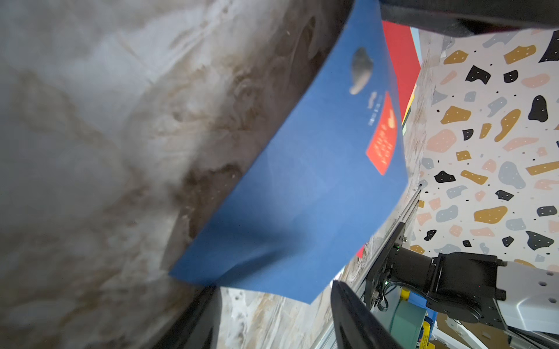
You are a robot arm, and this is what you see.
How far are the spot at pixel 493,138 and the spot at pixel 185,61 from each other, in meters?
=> 0.660 m
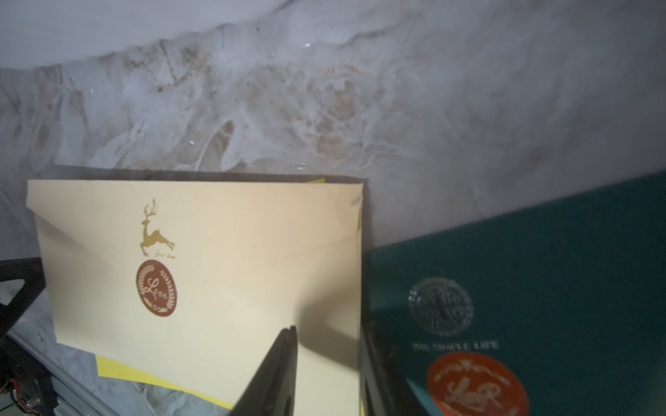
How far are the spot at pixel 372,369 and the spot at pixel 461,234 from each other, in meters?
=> 0.049 m
